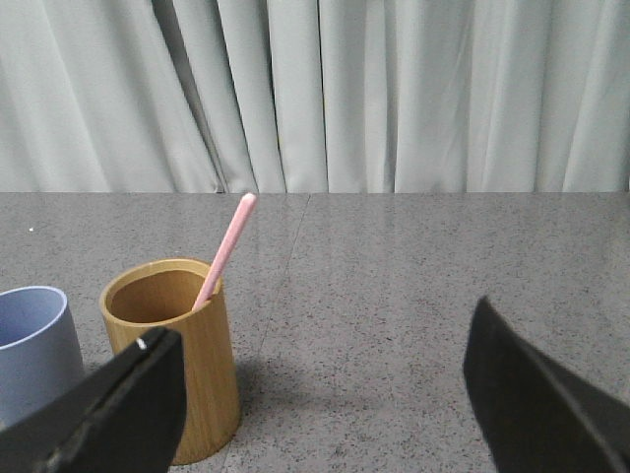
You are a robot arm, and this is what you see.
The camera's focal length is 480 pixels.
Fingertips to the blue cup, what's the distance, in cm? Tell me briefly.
Distance from the fingertips to the blue cup: 30.5 cm.
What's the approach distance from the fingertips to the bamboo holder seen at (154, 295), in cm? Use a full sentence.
In the pointing direction, the distance still to close between the jaws and the bamboo holder is 23.1 cm.
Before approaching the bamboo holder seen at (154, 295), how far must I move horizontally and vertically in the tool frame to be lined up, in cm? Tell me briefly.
Shift 12.5 cm left and 10.9 cm down.
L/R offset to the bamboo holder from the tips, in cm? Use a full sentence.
The horizontal offset in the image from the tool tip to the bamboo holder is 12.5 cm left.
